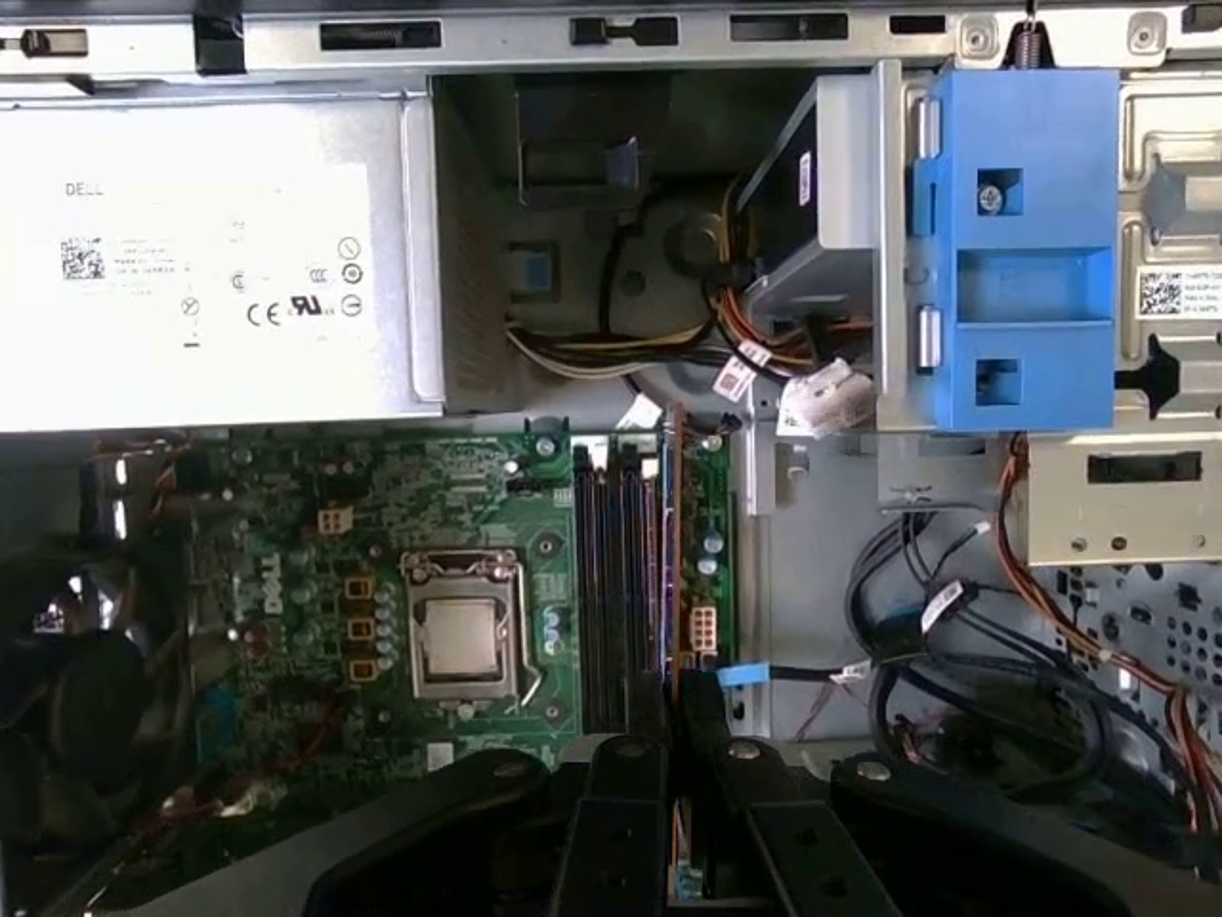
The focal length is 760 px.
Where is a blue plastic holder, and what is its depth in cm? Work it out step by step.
Position in the image: (1016, 205)
Edge pixels: (1015, 71), (1015, 428)
Apparent size = 428 - 71 = 357 px
Actual size ≈ 8.1 cm
Distance = focal length · actual size / apparent size = 760 · 8.1 / 357 = 17.2 cm
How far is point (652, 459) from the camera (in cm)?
32.2
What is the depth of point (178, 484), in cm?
30.1
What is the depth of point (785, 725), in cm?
35.5
